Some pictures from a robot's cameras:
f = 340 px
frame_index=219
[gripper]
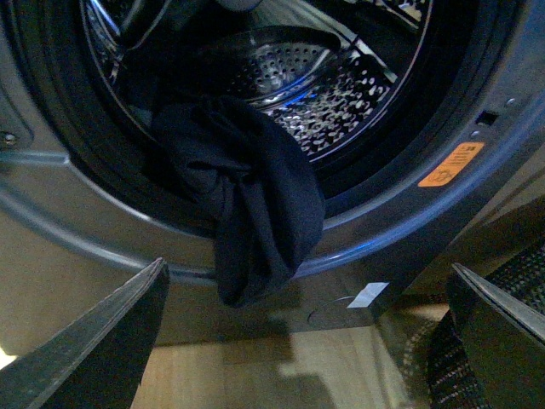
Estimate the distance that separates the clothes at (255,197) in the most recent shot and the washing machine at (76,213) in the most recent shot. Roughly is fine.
About 163 millimetres.
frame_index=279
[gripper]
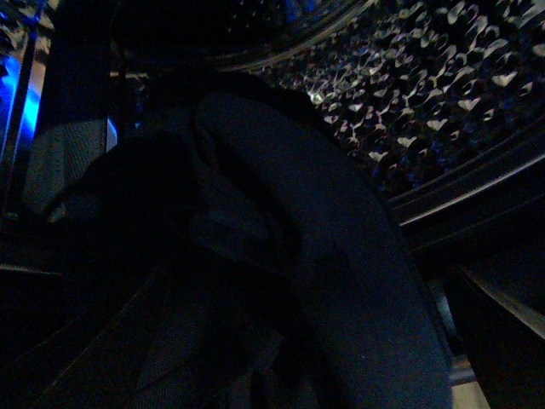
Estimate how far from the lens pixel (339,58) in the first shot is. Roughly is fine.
The camera is 739 millimetres from pixel (339,58) in the first shot.
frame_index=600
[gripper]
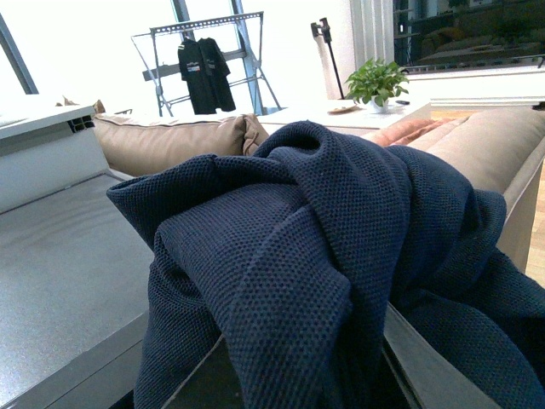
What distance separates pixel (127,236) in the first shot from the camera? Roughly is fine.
It's about 342 millimetres away.
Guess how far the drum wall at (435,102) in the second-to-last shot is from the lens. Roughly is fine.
347 millimetres from the camera.
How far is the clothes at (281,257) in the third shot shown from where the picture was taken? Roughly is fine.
It's about 63 millimetres away.
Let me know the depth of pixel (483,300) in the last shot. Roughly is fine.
Approximately 111 millimetres.
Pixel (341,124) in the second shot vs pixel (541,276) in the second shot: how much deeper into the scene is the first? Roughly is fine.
My estimate is 239 millimetres.
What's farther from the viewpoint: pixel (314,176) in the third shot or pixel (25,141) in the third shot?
Pixel (25,141) in the third shot is the more distant one.
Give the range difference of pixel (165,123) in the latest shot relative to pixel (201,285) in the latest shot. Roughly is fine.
Something like 745 millimetres.
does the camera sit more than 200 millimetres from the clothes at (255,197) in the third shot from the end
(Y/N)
Y
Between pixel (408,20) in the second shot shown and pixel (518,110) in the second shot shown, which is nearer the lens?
It's pixel (518,110) in the second shot shown.
